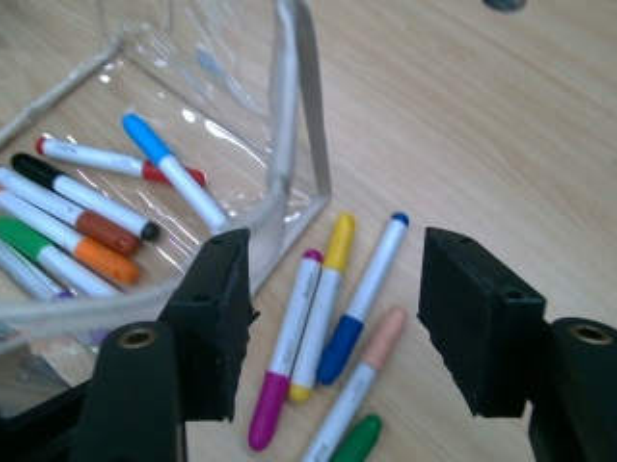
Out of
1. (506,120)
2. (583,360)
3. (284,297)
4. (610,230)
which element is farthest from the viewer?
(506,120)

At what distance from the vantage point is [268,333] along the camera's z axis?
0.290m

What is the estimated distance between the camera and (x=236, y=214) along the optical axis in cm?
32.1

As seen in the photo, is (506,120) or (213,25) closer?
(506,120)

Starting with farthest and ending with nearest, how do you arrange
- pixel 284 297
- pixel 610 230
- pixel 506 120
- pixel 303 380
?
pixel 506 120 → pixel 610 230 → pixel 284 297 → pixel 303 380

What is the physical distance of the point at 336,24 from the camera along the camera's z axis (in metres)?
0.397

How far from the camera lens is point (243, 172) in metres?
0.335

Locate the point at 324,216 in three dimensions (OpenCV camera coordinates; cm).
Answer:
(1.2, -1.1, 32.4)

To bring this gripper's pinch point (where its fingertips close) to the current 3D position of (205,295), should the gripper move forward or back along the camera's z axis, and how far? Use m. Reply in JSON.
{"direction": "back", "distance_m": 0.038}

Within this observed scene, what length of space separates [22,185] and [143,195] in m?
0.087

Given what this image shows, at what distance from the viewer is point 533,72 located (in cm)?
38.6

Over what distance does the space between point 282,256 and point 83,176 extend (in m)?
0.172

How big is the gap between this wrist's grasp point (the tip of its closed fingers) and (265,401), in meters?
0.182

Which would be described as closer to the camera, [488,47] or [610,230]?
[610,230]

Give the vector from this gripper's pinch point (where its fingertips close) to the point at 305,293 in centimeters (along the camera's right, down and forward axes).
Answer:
(-0.9, 3.6, 17.5)

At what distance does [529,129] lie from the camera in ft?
1.188

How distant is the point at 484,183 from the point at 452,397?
16.8cm

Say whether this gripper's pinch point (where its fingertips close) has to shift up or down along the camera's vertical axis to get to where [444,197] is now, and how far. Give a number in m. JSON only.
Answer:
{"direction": "up", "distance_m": 0.033}

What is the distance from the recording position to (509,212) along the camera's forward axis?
332 millimetres

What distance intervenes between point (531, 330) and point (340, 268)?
0.227m

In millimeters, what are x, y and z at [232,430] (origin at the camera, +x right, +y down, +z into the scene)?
(-49, 128, 267)

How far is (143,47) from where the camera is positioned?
0.379m

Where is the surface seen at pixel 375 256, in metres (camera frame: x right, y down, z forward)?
(0.048, 0.019, 0.302)

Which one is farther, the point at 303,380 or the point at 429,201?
the point at 429,201

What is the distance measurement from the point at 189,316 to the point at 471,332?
0.168 feet

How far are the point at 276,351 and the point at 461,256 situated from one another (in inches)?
8.17

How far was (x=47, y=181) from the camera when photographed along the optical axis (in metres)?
0.310
